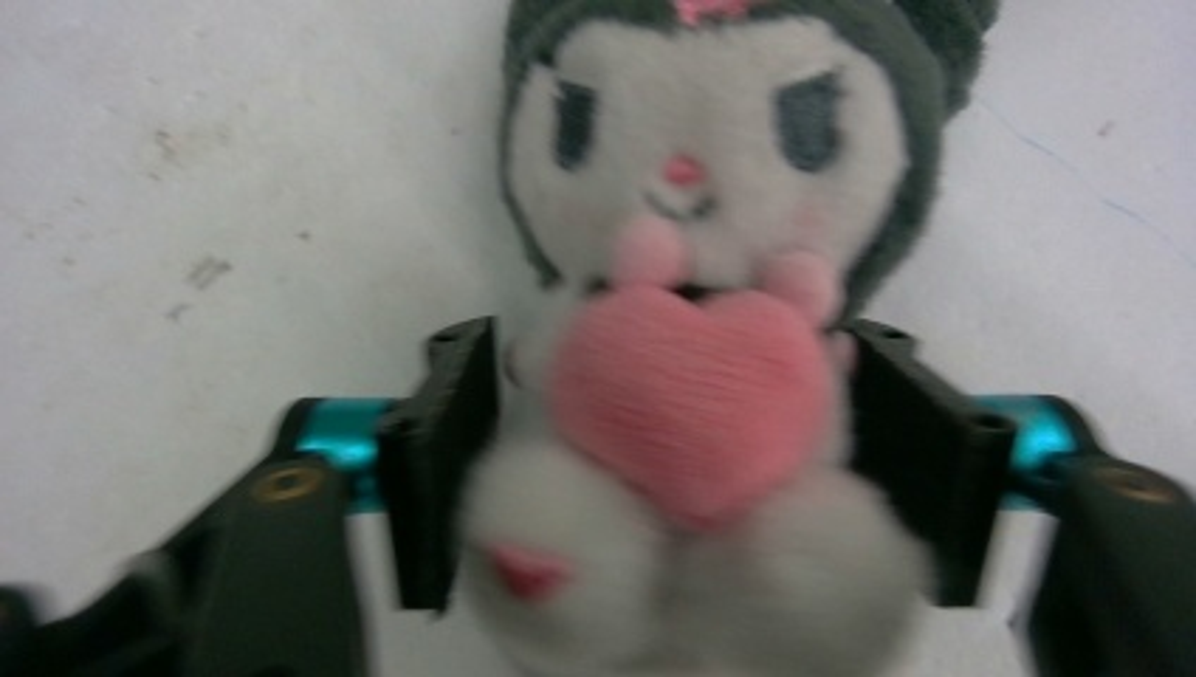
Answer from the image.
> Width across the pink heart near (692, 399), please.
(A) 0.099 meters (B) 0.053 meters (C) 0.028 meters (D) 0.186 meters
C
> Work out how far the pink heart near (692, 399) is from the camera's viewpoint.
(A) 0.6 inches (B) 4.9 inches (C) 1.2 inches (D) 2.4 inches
D
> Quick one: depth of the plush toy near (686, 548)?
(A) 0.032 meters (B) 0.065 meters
B
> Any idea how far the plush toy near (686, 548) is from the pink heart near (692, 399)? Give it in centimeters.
1.6 centimeters
